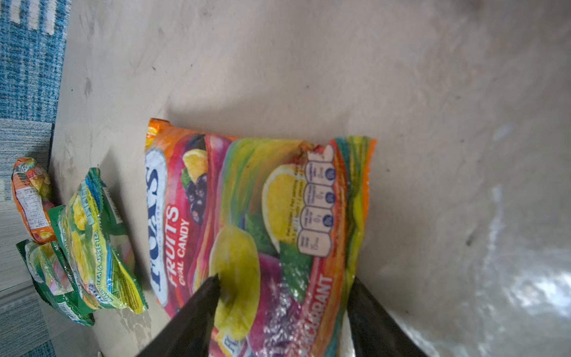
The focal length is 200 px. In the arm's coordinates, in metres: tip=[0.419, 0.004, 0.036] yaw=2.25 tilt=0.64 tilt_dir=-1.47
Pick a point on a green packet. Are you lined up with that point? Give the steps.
Green packet: pixel (44, 259)
Going straight down, the gripper lands at: (280, 290)
Gap right in the picture ≈ -0.375 m
Gap up in the picture ≈ -0.082 m (measured in the arm's xy plane; from this camera angle, the point appears above the landing spot)
Picture right, in the arm's axes = (cos(yaw), sin(yaw)) = (cos(2.25), sin(2.25)) = (-0.628, 0.778)
Picture up, in the arm's axes = (-sin(yaw), cos(yaw)) = (-0.778, -0.628)
Move = gap right · picture right + gap up · picture up = -0.375 · (-0.628, 0.778) + (-0.082) · (-0.778, -0.628) = (0.299, -0.240) m
Target = tip + move = (0.419, 0.004) + (0.299, -0.240) = (0.718, -0.236) m
Distance to move = √(0.299² + (-0.240)²) = 0.383 m
Lined up (within 0.02 m)? 0.383 ≥ 0.02, so no
